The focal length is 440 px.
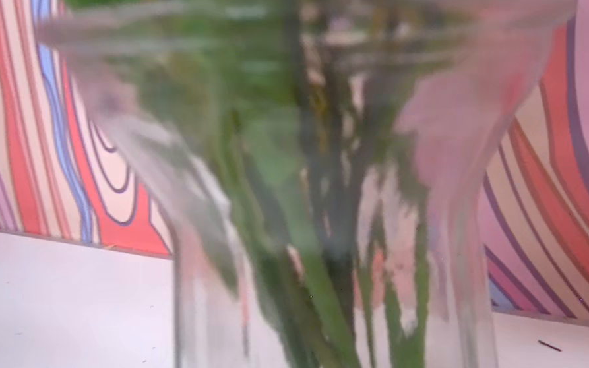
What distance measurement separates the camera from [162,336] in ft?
1.04

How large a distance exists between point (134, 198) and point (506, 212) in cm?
35.8

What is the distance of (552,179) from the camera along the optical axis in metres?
0.29

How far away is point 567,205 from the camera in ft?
0.95

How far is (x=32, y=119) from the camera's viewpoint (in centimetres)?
51.6

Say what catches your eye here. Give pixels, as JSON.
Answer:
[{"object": "clear glass vase", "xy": [341, 246]}]

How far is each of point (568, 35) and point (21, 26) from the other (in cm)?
47.7

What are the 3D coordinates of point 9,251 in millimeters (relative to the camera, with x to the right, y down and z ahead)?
(-287, 70, 491)

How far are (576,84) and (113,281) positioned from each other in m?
0.39

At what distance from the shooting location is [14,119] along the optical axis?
1.734ft

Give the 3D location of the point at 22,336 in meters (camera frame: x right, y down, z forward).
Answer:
(-0.196, 0.106, 0.341)

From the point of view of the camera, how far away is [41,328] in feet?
1.14

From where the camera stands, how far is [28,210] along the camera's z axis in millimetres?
564

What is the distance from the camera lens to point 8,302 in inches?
15.41

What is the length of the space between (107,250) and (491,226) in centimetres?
36.7
